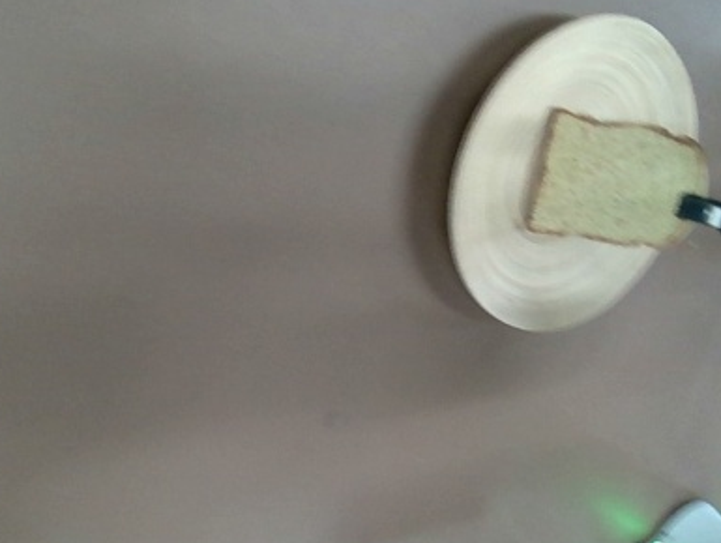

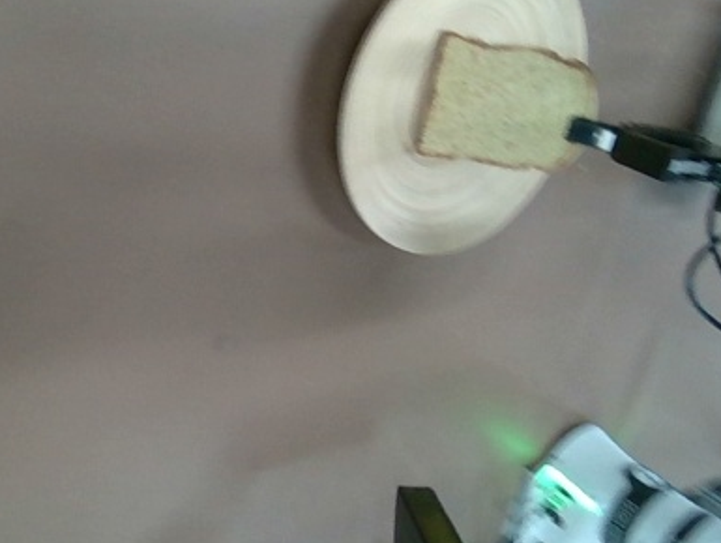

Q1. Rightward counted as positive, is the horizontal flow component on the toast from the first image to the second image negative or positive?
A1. Negative

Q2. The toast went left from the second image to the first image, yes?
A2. No

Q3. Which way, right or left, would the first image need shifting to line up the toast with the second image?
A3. Left

